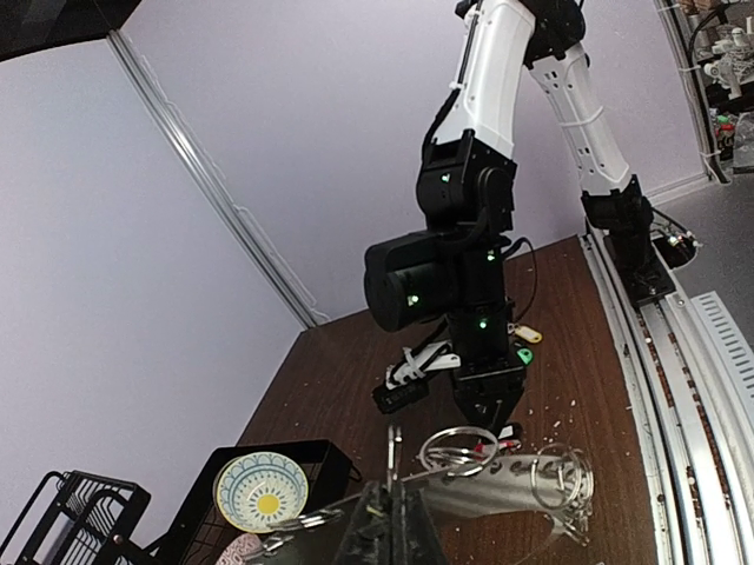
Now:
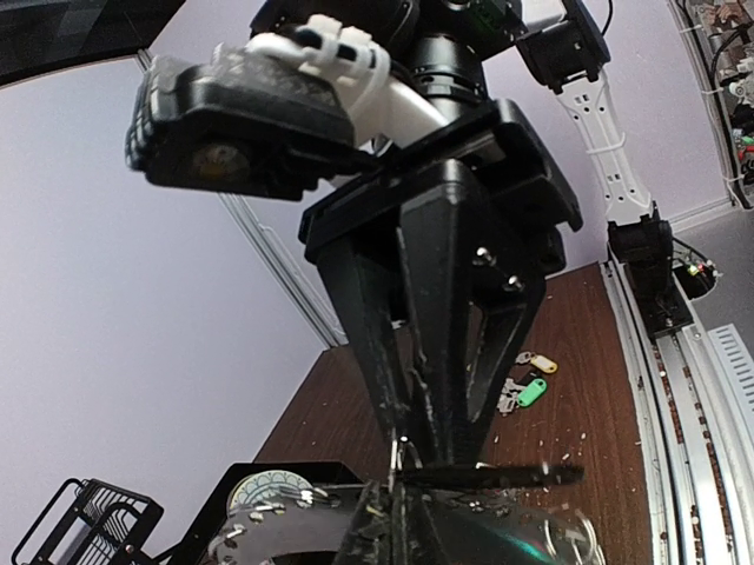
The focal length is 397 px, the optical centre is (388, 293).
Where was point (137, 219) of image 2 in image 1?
[110, 202]
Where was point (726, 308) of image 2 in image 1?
[708, 277]
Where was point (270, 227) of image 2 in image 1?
[245, 208]
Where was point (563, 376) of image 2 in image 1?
[549, 345]
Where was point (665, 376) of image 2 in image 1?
[650, 342]
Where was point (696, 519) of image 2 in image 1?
[693, 480]
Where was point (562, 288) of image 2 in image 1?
[542, 261]
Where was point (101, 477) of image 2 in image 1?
[82, 468]
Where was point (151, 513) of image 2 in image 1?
[138, 500]
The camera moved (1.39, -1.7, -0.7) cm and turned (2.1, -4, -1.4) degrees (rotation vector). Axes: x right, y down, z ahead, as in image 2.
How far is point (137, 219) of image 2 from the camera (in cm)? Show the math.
In image 1: (110, 202)
Lens distortion: too large to triangulate
Estimated depth ~ 69.6 cm
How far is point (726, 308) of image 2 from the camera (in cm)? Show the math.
In image 1: (708, 277)
Lens distortion: too large to triangulate
Estimated depth ~ 40.0 cm
